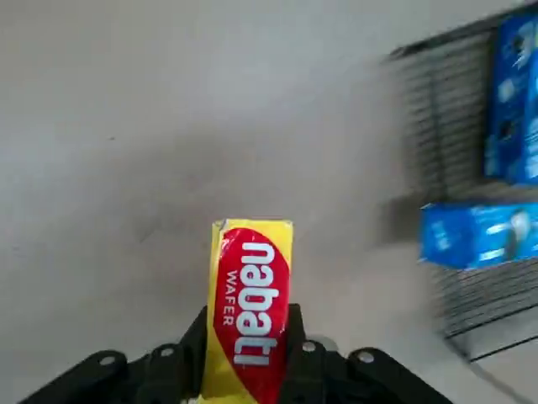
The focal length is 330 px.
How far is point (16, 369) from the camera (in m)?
0.415
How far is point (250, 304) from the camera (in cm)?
12.4
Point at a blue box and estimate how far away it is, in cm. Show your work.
Location: (464, 236)
Edge pixels: (479, 205), (479, 267)
Apparent span = 267 - 205 = 62 px
Real span ≈ 5.7 cm
Distance = focal length · real span / apparent span = 330 · 5.7 / 62 = 30.3 cm
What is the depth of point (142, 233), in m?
0.385
